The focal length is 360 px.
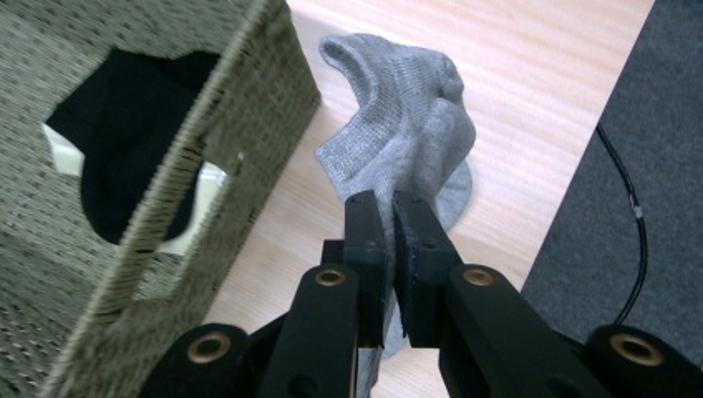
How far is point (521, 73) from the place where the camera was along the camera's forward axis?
0.877ft

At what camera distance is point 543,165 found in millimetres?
256

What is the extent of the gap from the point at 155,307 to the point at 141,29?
0.247 m

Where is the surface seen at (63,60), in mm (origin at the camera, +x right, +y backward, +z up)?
(-252, -315, 122)

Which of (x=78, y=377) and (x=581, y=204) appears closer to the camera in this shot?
(x=78, y=377)

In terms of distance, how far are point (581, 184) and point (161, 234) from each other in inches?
36.02

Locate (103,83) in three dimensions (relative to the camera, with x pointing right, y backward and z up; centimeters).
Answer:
(-19.1, -27.6, 8.9)

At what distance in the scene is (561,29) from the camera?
0.880ft

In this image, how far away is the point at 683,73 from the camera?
0.834 m

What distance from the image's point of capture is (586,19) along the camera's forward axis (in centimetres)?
26.7

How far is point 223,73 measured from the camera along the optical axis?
164 mm

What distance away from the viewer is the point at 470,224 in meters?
0.256

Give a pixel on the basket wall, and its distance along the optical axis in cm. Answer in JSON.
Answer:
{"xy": [125, 274], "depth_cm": 16.3}

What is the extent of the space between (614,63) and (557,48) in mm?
40

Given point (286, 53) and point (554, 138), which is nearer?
point (286, 53)

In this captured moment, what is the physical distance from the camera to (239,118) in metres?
0.191

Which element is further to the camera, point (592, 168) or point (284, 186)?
point (592, 168)

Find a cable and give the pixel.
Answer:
(642, 244)

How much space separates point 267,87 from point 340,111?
86mm
